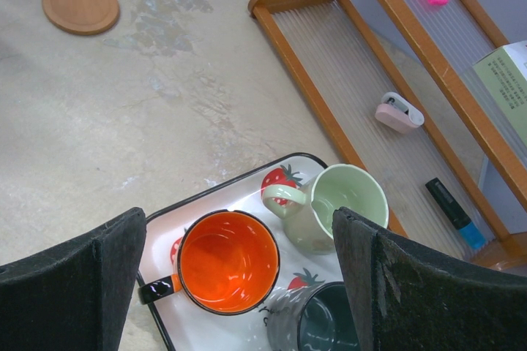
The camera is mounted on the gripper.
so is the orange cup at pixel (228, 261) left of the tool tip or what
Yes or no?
yes

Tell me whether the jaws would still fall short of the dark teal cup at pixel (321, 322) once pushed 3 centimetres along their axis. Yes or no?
no

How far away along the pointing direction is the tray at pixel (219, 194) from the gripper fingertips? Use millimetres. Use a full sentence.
Measured along the approach axis, the fingertips are short of the tray at pixel (219, 194) by 136 millimetres.

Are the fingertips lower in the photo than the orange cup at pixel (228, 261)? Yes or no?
No.

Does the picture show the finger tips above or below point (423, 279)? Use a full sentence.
The finger tips appear above point (423, 279) in the picture.

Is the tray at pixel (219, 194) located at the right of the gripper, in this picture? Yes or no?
no

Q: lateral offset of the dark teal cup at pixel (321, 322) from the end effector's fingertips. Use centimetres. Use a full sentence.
Laterally, the dark teal cup at pixel (321, 322) lies away from the gripper tips by 8.9 centimetres right.

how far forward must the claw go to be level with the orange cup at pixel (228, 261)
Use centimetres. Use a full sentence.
To be level with the orange cup at pixel (228, 261), the gripper must still advance 6.5 centimetres.

